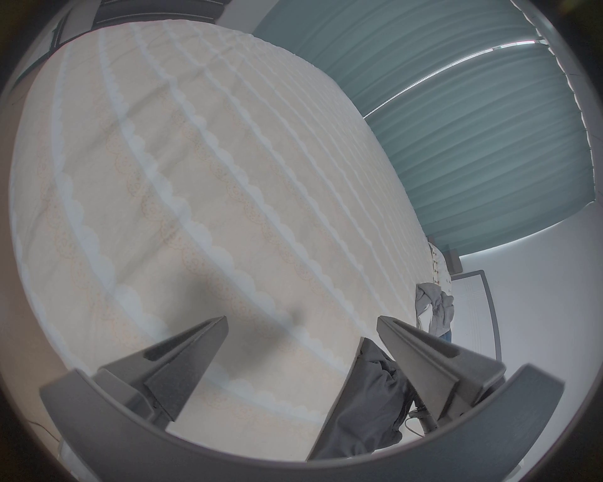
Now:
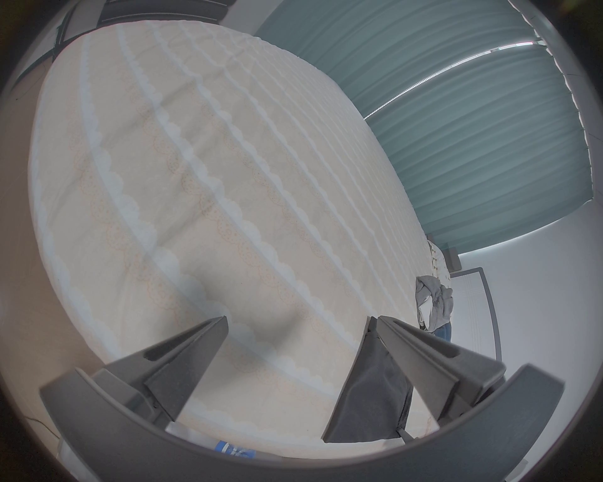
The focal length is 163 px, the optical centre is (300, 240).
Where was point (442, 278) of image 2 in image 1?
[442, 282]
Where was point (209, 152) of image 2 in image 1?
[175, 166]
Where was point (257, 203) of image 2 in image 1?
[230, 223]
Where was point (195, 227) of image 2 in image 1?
[156, 258]
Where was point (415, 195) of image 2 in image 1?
[415, 196]
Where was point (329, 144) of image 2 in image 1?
[323, 146]
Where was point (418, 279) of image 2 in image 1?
[418, 286]
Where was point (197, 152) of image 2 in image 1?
[162, 168]
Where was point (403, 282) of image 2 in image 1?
[402, 293]
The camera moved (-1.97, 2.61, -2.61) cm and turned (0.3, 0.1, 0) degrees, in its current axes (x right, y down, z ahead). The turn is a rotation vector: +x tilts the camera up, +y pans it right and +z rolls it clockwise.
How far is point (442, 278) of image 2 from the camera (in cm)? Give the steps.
Same point in image 1: (442, 282)
Lens distortion: too large to triangulate
Estimated depth ~ 92.0 cm
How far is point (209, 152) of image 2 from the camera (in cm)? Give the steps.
Same point in image 1: (175, 166)
Lens distortion: too large to triangulate
Estimated depth ~ 14.9 cm
